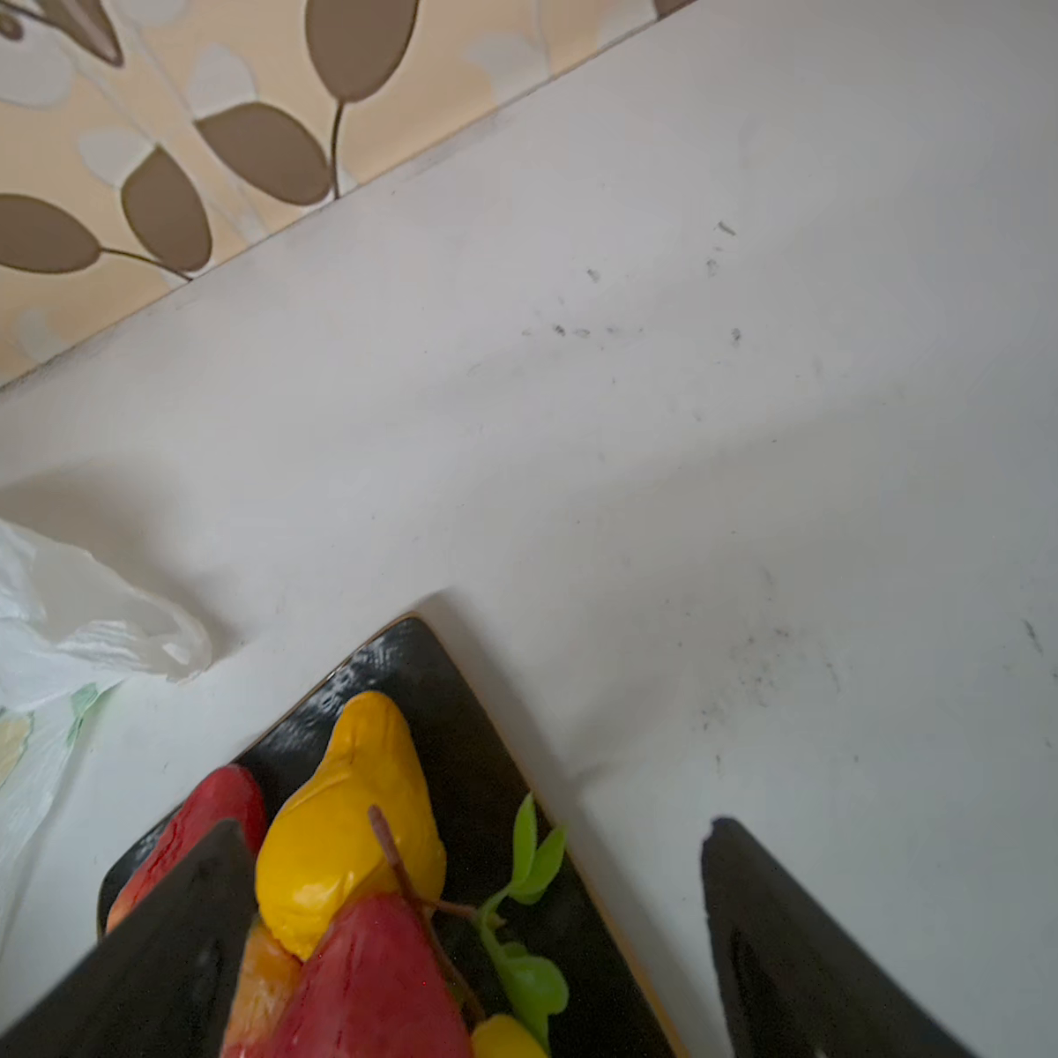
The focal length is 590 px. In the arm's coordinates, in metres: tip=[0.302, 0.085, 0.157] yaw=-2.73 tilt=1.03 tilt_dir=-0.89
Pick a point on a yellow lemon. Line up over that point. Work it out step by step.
Yellow lemon: pixel (342, 825)
Going straight down, the gripper lands at: (624, 873)
Offset right in the image: about -0.079 m
Offset up in the image: about 0.012 m
Image right, in the arm's axes = (cos(yaw), sin(yaw)) = (cos(-2.73), sin(-2.73)) = (-0.916, -0.400)
Image up, in the arm's axes = (-sin(yaw), cos(yaw)) = (0.400, -0.916)
Move = offset right * image right + offset up * image up = -0.079 * (-0.916, -0.400) + 0.012 * (0.400, -0.916) = (0.077, 0.021) m
Target = tip + move = (0.302, 0.085) + (0.077, 0.021) = (0.379, 0.106) m
Distance to move = sqrt(0.077^2 + 0.021^2) = 0.080 m
Lined up to begin with (within 0.02 m)? 0.080 >= 0.02, so no
